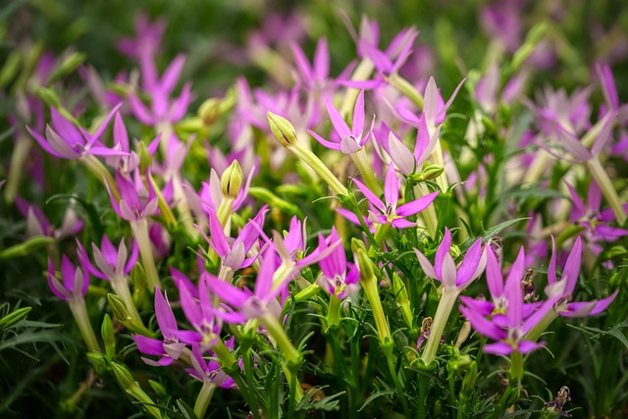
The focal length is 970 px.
Q: Please compare the pale green stem @ (286, 352) and the purple flower @ (74, 137) and say which is nearer to the camera.
A: The pale green stem
Q: To grasp the unopened bud @ (108, 337), what opening width is needed?
A: 0.5 cm
Q: Estimate the magenta flower @ (510, 323)'s real width, not how big it looks in the image.
A: 2.9 cm
Q: gripper aperture needed for the pale green stem @ (286, 352)?
A: 0.5 cm
Q: real length of the tubular flower tube @ (449, 285)?
A: 4.6 cm
